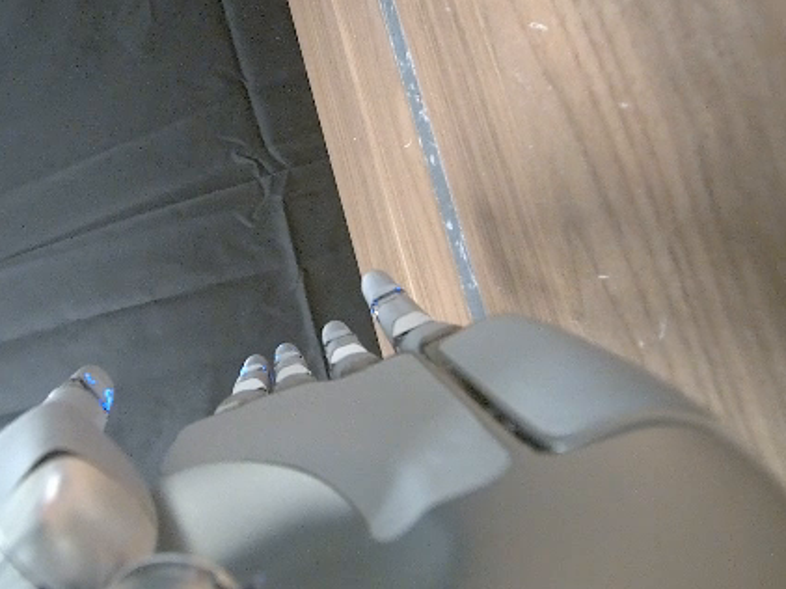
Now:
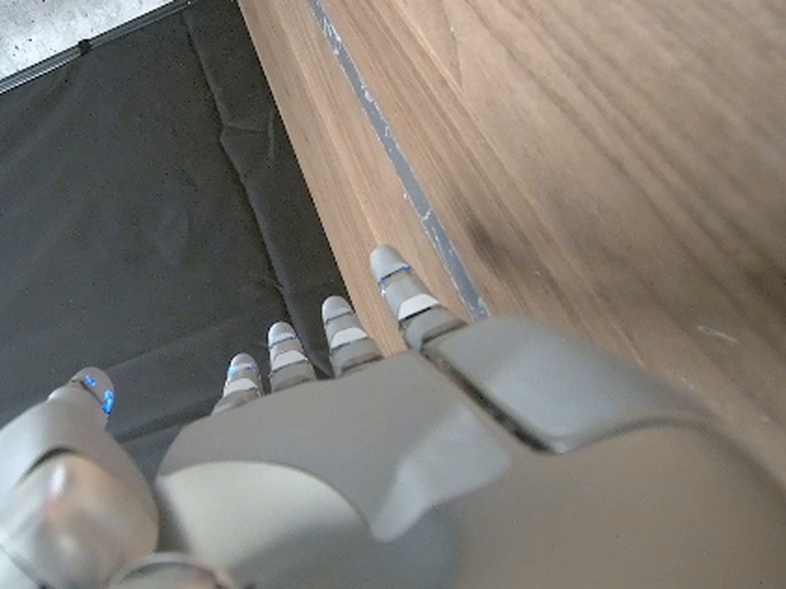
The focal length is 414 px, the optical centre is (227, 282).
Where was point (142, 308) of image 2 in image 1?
[107, 103]
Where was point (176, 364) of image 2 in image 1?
[144, 158]
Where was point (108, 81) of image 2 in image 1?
out of view
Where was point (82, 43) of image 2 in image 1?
out of view
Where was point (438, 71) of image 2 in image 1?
out of view
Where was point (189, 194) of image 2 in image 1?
out of view
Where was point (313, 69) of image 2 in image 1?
out of view
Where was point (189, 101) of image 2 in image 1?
out of view
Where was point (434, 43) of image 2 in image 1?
out of view
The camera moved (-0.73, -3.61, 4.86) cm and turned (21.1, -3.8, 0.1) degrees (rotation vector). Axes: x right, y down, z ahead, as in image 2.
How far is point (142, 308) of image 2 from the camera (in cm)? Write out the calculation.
Match in image 1: (107, 103)
Lens distortion: small, but non-square pixels can throw off triangulation
Depth ≈ 55.6 cm
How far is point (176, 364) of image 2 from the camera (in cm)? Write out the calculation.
Match in image 1: (144, 158)
Lens distortion: small, but non-square pixels can throw off triangulation
Depth ≈ 51.0 cm
